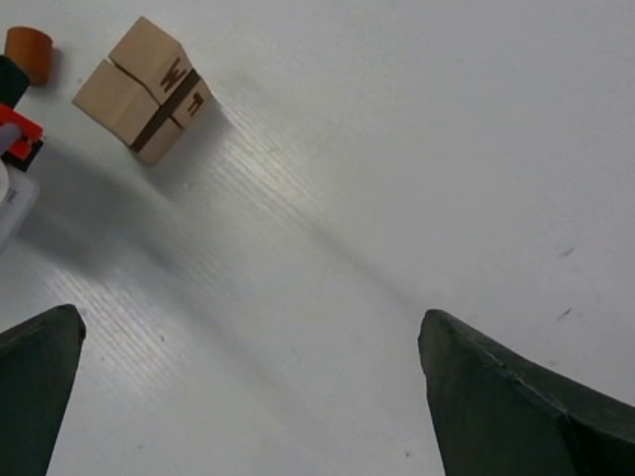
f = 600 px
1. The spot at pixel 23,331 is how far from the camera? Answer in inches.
4.7 inches
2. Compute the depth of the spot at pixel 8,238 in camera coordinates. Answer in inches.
9.8 inches
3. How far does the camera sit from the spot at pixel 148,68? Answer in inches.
12.3 inches
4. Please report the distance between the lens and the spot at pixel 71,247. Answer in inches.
14.9 inches
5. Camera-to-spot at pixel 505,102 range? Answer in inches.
14.9 inches
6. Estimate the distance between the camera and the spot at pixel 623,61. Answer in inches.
14.8 inches
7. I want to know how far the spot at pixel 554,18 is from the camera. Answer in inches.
15.1 inches
